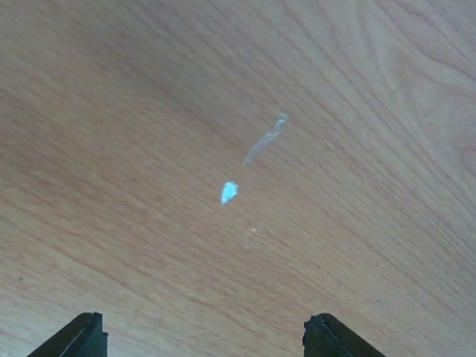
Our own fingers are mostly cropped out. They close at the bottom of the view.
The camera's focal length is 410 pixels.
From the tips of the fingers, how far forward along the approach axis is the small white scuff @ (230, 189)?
Around 6.1 centimetres
